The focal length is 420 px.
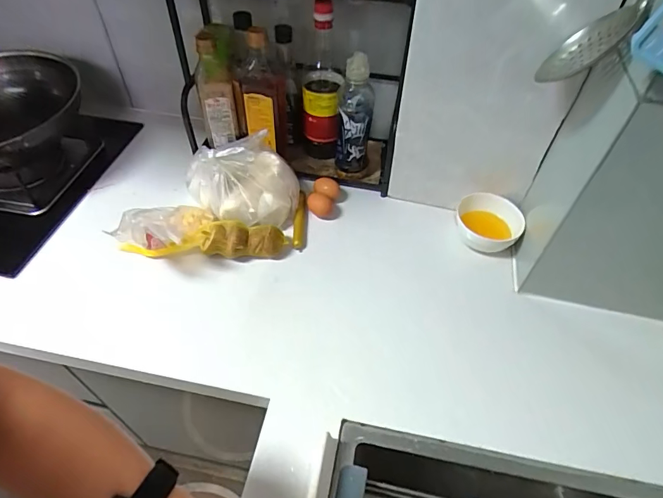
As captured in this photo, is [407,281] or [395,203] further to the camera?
[395,203]

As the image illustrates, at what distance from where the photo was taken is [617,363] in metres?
0.639

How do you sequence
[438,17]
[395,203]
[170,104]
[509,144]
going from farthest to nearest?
1. [170,104]
2. [395,203]
3. [509,144]
4. [438,17]

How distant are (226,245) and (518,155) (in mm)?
517

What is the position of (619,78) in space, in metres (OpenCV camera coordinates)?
(0.334, -0.197, 0.493)

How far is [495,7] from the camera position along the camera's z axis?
56.4 centimetres

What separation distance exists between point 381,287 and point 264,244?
21.1cm

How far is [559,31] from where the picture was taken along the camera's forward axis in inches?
23.23

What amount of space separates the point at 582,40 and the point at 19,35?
50.25 inches

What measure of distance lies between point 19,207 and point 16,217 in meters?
0.021

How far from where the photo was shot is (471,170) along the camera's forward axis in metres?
0.765

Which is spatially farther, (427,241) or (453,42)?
(427,241)

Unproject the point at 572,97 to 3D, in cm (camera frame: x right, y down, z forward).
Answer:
(34.1, -21.4, 60.1)

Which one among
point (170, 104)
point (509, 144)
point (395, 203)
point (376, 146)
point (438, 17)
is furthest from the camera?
point (170, 104)

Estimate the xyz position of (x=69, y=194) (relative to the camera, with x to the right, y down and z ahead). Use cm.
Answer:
(-51.0, -10.7, 82.8)

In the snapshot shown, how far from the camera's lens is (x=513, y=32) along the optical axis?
593 millimetres

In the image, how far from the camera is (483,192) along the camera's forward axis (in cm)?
76.7

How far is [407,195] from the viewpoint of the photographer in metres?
0.819

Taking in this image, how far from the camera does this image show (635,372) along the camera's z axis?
2.063 feet

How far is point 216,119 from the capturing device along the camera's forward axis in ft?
2.653

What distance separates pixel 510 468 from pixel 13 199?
0.918m

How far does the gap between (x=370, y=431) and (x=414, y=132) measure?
0.484 meters

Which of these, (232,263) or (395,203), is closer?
(232,263)
